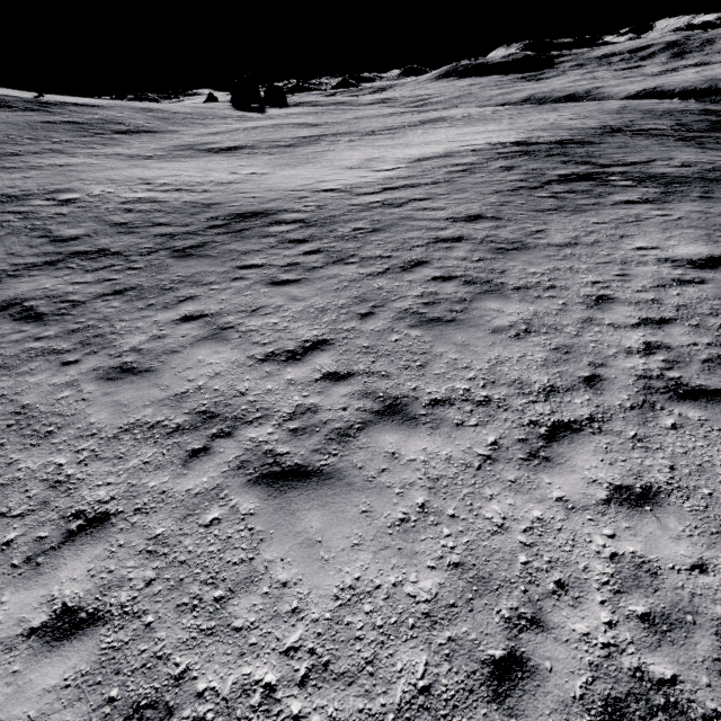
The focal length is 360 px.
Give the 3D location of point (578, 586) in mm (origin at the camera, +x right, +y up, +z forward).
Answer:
(1989, -2061, 3289)

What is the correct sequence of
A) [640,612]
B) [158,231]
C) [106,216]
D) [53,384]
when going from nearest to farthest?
1. [640,612]
2. [53,384]
3. [158,231]
4. [106,216]

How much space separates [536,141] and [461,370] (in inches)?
974

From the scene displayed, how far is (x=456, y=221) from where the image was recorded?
1174 cm

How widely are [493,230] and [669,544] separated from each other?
9.36 metres

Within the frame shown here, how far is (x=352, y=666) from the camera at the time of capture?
2965 mm

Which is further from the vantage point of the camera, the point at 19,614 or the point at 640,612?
the point at 19,614

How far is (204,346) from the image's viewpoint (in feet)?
23.0

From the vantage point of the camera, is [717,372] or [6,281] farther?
[6,281]

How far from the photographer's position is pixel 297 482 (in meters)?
4.40

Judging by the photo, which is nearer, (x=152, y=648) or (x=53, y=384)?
(x=152, y=648)

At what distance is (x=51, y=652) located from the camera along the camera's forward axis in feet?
10.5

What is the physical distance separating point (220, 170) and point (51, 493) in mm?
22948

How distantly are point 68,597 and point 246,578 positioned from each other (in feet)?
5.81

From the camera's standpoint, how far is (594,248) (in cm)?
936

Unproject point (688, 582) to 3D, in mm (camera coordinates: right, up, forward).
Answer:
(2955, -2002, 3244)

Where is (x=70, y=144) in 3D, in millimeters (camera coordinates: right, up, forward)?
(-24493, 18215, 30438)

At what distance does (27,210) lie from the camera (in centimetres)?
1595

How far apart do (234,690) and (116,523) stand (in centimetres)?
234

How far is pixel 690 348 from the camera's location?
19.2 feet

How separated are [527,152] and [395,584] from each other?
24.0 metres

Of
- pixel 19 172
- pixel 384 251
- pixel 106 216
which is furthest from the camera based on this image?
pixel 19 172

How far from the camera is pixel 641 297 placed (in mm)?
7215
